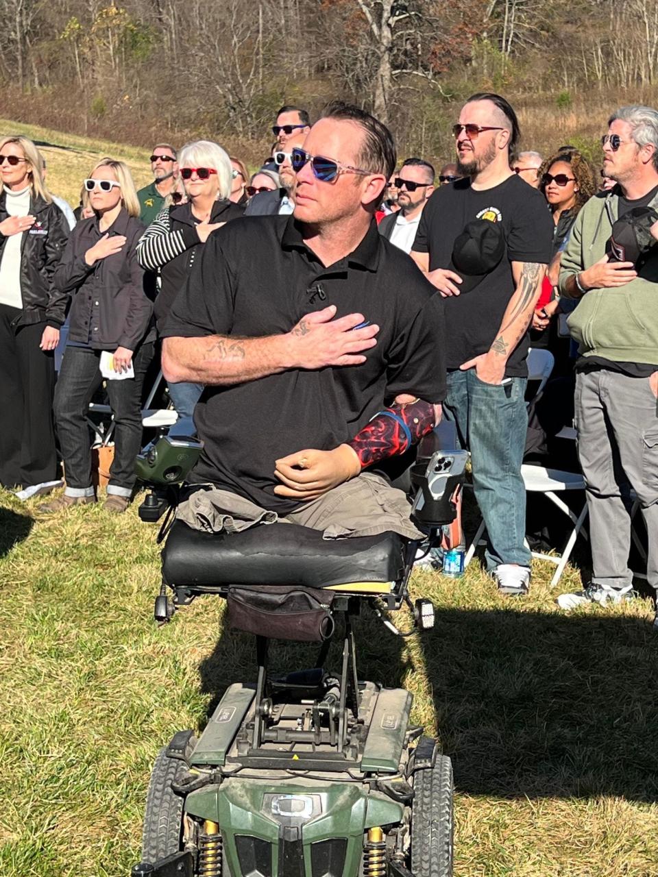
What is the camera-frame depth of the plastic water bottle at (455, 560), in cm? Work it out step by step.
Opposite edges: (453, 548), (453, 578)
True size across the view ≈ 18.3 cm
Apparent size = 578 - 548 = 30 px
Focal length ≈ 1080 px
Distance from the camera = focal length · true size / apparent size = 1080 · 18.3 / 30 = 658.8 cm
